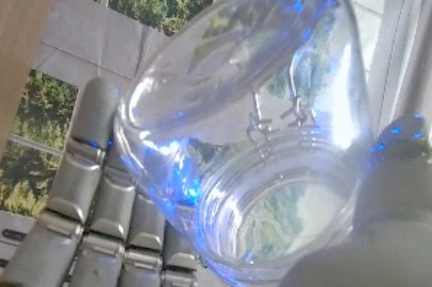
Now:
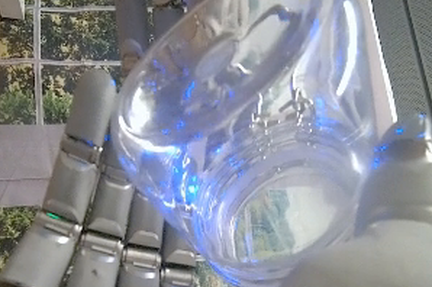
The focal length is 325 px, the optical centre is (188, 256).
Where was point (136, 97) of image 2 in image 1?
moved
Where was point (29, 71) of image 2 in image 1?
out of view
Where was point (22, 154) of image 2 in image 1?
[77, 28]
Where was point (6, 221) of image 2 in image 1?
[42, 87]
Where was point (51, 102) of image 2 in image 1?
out of view
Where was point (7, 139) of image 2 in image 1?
[67, 7]
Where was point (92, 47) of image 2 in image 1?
out of view
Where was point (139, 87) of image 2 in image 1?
moved
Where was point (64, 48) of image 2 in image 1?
out of view
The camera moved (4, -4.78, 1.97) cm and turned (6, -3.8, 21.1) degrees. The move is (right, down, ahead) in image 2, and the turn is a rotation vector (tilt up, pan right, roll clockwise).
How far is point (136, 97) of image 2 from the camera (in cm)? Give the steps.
In image 1: it moved, so can't triangulate
Depth ~ 11.3 cm
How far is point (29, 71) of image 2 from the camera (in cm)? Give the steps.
In image 1: out of view, so can't triangulate
Depth ~ 63.1 cm
